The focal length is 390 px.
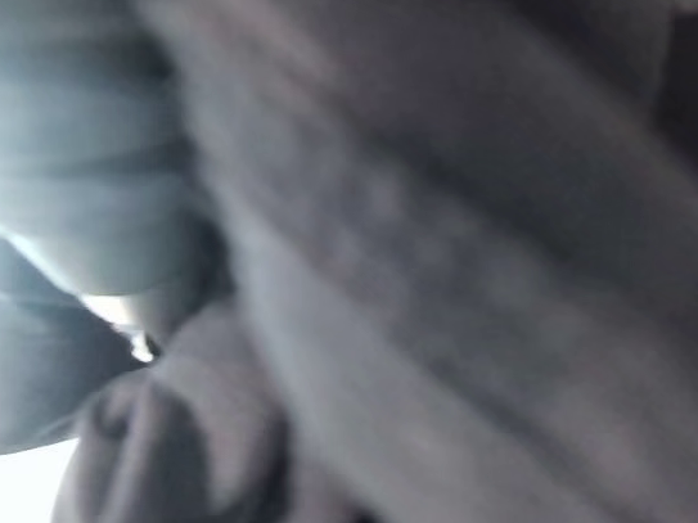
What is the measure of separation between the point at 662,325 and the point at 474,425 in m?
0.032

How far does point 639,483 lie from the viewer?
5.8 cm

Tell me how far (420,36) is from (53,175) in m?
0.069

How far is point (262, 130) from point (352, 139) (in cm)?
1.7

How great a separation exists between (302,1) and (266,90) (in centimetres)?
1.4

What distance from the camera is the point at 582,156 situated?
0.209ft

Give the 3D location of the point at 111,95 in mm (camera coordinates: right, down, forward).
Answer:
(-42, -29, 67)

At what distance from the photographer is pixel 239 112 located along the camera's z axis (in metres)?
0.069

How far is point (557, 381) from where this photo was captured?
0.062 meters

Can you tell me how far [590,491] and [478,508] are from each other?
0.73 inches

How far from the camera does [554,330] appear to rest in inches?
2.49

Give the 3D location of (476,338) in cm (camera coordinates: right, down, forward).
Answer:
(2.1, 1.3, 6.6)

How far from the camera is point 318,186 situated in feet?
0.226

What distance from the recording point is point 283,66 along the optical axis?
0.206 feet

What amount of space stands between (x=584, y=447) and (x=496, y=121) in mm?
53

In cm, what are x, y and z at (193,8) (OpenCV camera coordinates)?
(-2.5, -4.0, 6.1)

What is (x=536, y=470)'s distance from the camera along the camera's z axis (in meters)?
0.064

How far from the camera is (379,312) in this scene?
0.069 m
